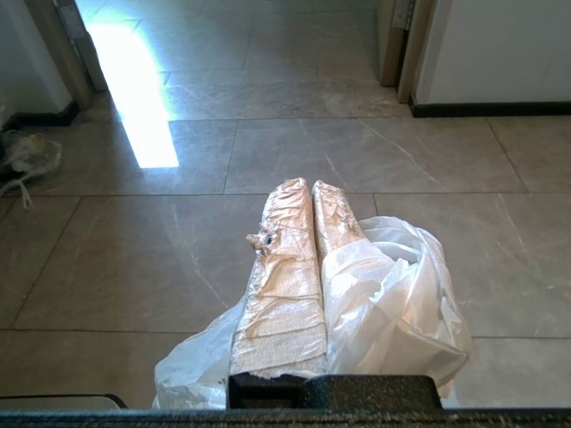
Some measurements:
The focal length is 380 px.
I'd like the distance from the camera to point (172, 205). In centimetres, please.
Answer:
106.0 centimetres
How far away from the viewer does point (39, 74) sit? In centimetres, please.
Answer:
123.4 centimetres
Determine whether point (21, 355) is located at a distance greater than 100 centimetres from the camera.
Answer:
No
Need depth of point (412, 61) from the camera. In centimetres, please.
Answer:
128.6 centimetres
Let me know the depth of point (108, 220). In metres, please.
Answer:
1.030 metres
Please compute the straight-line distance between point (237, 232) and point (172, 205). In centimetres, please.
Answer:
21.6 centimetres
